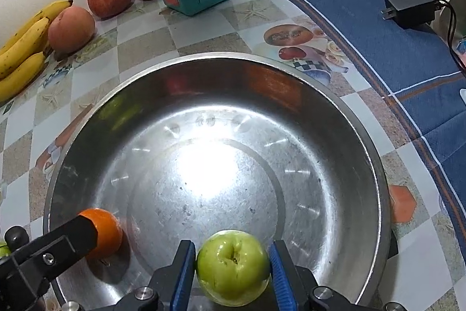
(1) Quick check: width of the green apple? Tell me briefly.
Solution: About 3.3 cm, judging by the image.
(2) need distance the green apple at (233, 268) to the steel bowl at (215, 58)
Tell me briefly.
Solution: Straight line: 15.3 cm.
(3) If you measured from the camera, would the orange or the green apple be closer? Tell me briefly.
Solution: The green apple, I think.
